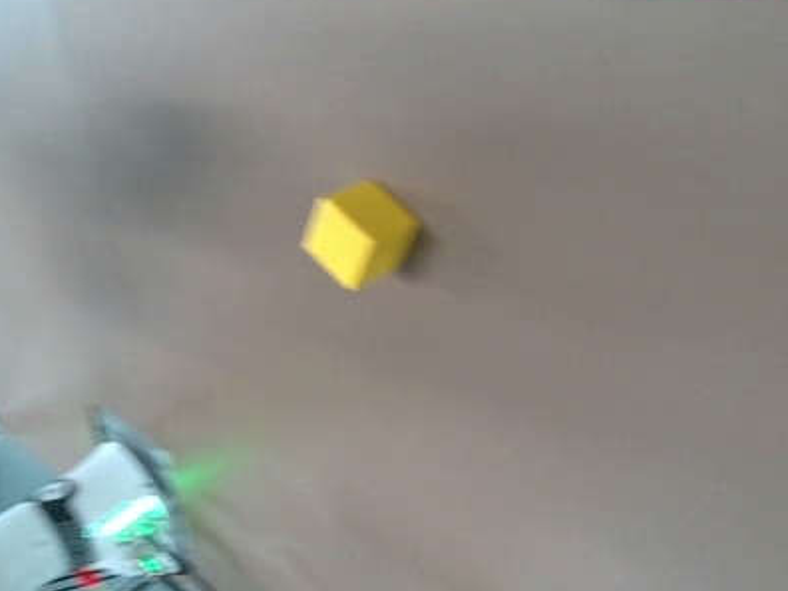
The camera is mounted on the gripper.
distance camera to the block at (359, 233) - 51 cm
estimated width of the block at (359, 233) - 7 cm
